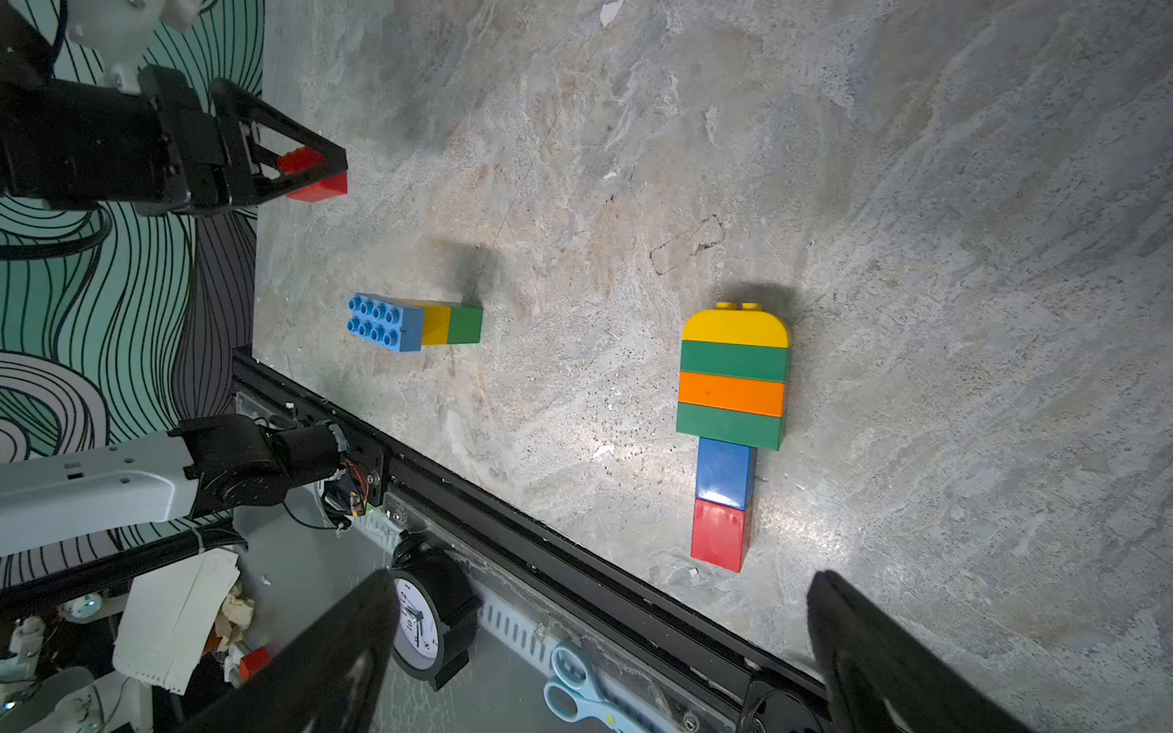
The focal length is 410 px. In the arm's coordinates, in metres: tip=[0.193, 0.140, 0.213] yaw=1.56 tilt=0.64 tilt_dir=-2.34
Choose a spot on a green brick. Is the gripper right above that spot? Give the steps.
Green brick: at (743, 429)
Going straight down, the gripper lands at: (741, 441)
Gap right in the image ≈ 0.001 m
Gap up in the image ≈ 0.007 m
Image right, in the arm's axes = (cos(yaw), sin(yaw)) = (cos(1.56), sin(1.56)) = (0.011, 1.000)
Image up, in the arm's axes = (-sin(yaw), cos(yaw)) = (-1.000, 0.011)
Move = gap right × image right + gap up × image up = 0.001 × (0.011, 1.000) + 0.007 × (-1.000, 0.011) = (-0.007, 0.001) m
Goal = tip + move = (0.193, 0.140) + (-0.007, 0.001) = (0.186, 0.141) m
Length of the move = √((-0.007)² + 0.001²) = 0.007 m
Lined up (within 0.02 m)? 0.007 < 0.02, so yes
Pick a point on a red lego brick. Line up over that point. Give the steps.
Red lego brick: at (718, 523)
Going straight down, the gripper lands at: (741, 441)
Gap right in the image ≈ -0.014 m
Gap up in the image ≈ -0.051 m
Image right, in the arm's axes = (cos(yaw), sin(yaw)) = (cos(1.56), sin(1.56)) = (0.011, 1.000)
Image up, in the arm's axes = (-sin(yaw), cos(yaw)) = (-1.000, 0.011)
Move = gap right × image right + gap up × image up = -0.014 × (0.011, 1.000) + (-0.051) × (-1.000, 0.011) = (0.051, -0.015) m
Goal = tip + move = (0.193, 0.140) + (0.051, -0.015) = (0.244, 0.125) m
Length of the move = √(0.051² + (-0.015)²) = 0.053 m
Lined up before moving (within 0.02 m)? 0.053 ≥ 0.02, so no
